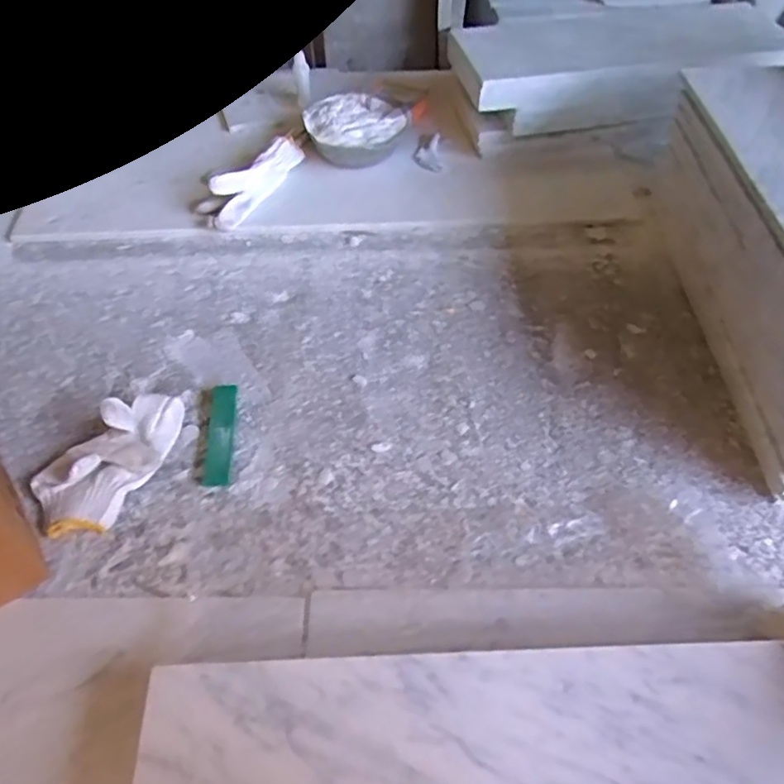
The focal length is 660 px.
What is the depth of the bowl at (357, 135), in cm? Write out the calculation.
Edges: (302, 122), (411, 122)
Physical size ≈ 15.6 cm
Apparent size = 411 − 302 = 109 px
Depth = focal length × physical size ÷ apparent size = 660 × 15.6 ÷ 109 = 94.5 cm
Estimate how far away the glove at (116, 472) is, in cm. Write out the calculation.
Edges: (180, 396), (50, 537)
Physical size ≈ 17.7 cm
Apparent size = √((180 − 50)² + (537 − 396)²) = 192 px
Depth = focal length × physical size ÷ apparent size = 660 × 17.7 ÷ 192 = 60.8 cm
